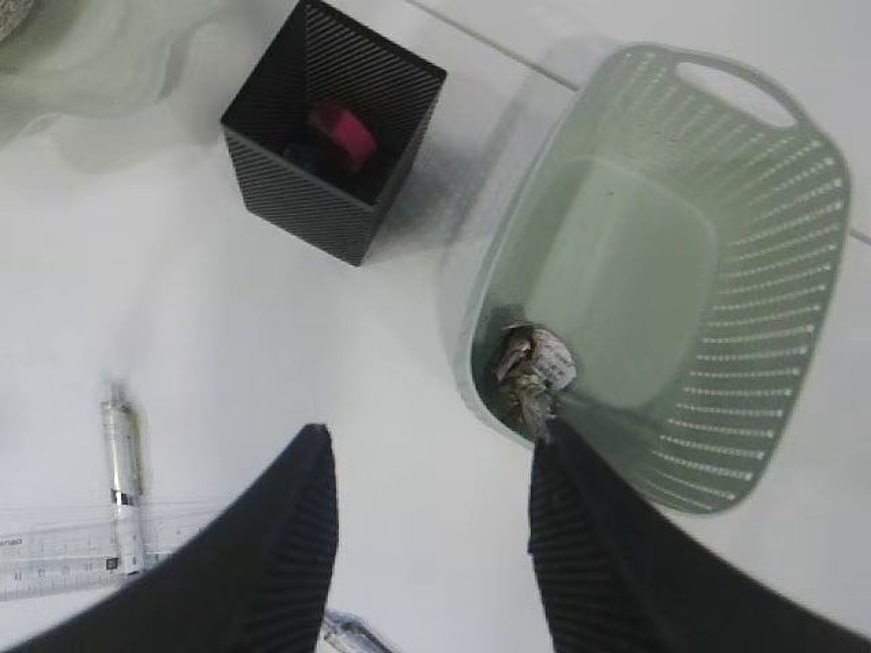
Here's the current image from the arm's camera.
| finger-to-pen holder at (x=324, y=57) gap (centimeters) | 24.8 |
| fingertip distance (the basket at (x=672, y=231)) (centimeters) | 33.2 |
